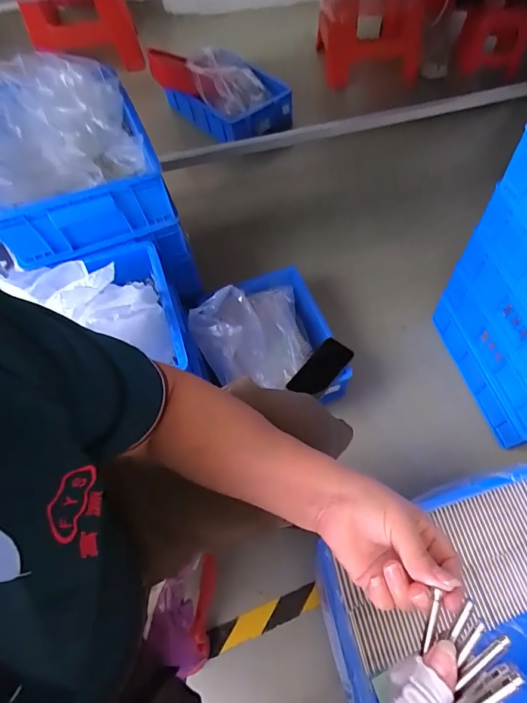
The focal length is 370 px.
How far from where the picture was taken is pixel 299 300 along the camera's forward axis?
0.95 m

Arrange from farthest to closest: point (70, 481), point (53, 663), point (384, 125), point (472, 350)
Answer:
point (384, 125)
point (472, 350)
point (70, 481)
point (53, 663)

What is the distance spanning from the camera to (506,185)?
2.007ft

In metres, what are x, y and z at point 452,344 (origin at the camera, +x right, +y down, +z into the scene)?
(0.485, -0.018, 0.886)

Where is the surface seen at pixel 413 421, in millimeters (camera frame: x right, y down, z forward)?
(412, 190, 954)

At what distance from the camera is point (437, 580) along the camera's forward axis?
0.24 m

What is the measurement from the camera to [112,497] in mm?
390

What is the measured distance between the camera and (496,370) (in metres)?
0.77

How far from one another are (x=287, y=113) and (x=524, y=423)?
1.35 metres

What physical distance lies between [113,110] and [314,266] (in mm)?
830

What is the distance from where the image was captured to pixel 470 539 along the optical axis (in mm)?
564

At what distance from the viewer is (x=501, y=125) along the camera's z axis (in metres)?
1.16

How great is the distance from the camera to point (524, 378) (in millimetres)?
681

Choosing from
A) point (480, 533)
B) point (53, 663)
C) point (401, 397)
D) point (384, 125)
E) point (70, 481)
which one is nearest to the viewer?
point (53, 663)

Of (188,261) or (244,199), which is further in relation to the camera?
(244,199)

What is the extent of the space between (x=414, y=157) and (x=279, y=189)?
456mm

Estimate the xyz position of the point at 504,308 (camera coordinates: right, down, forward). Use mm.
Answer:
(492, -87, 694)

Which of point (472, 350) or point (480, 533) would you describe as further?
point (472, 350)

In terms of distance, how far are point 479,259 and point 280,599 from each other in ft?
2.62

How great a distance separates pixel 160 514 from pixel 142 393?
0.15 m

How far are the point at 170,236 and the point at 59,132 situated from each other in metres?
0.23

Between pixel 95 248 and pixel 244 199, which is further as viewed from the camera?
pixel 244 199

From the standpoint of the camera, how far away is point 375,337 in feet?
3.25
